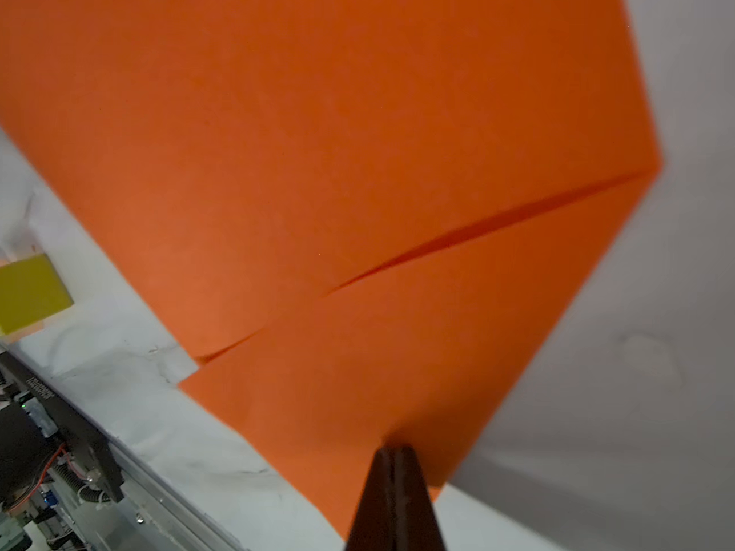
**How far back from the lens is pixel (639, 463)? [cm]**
Looks like 6.6 cm.

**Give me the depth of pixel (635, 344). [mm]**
It's about 57 mm away.

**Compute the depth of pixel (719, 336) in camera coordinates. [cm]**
Its depth is about 5.0 cm.

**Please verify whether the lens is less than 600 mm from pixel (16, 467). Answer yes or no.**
yes

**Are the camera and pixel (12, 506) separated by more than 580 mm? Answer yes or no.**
no

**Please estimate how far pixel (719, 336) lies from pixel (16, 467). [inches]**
17.8 in or so.

